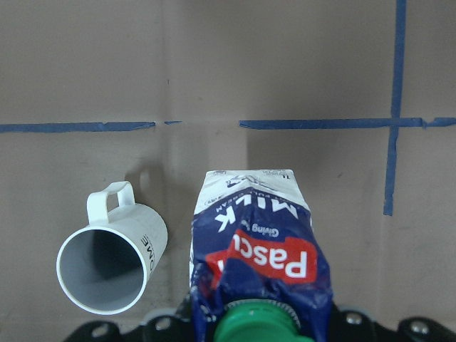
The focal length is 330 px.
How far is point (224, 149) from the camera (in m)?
0.367
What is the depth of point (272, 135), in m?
0.363
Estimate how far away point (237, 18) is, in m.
0.344
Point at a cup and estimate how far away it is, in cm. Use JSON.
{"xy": [108, 259], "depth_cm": 36.7}
